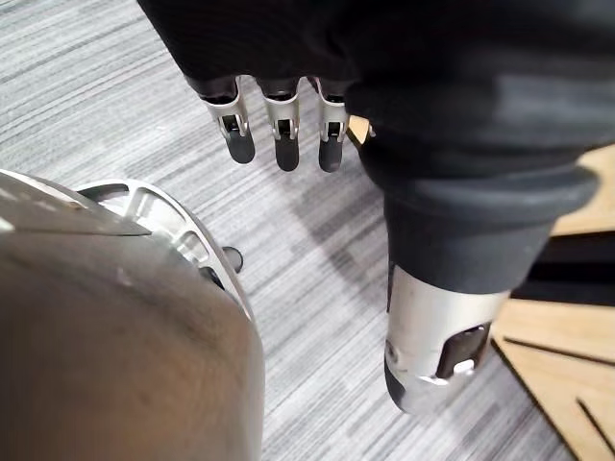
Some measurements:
### Guess how far the point at [445, 443] is from the lens. Report lengths in m.
0.620 m.

### Is the point at [471, 254] set back farther from the camera than the point at [32, 343]? Write 1 for yes and 0 for no.
0

### Give me the depth of the point at [475, 438]. Report lengths in m.
0.639 m.

